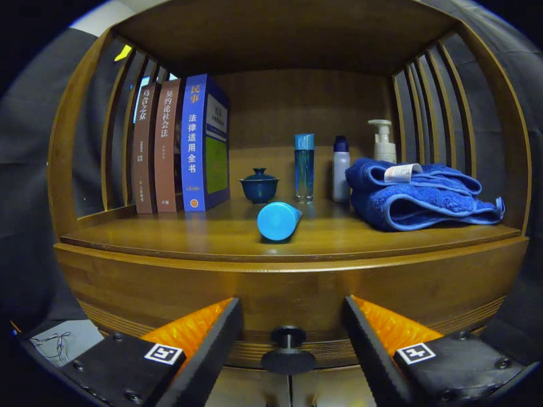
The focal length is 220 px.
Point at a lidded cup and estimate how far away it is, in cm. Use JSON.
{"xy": [259, 186], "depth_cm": 37.7}
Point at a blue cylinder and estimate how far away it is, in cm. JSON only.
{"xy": [279, 220], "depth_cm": 17.4}
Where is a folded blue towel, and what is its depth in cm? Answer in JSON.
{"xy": [417, 199], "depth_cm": 18.6}
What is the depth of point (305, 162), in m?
0.382
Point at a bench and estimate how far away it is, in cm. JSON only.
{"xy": [208, 236], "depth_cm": 19.4}
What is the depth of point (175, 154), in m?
0.311
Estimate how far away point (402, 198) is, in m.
0.183
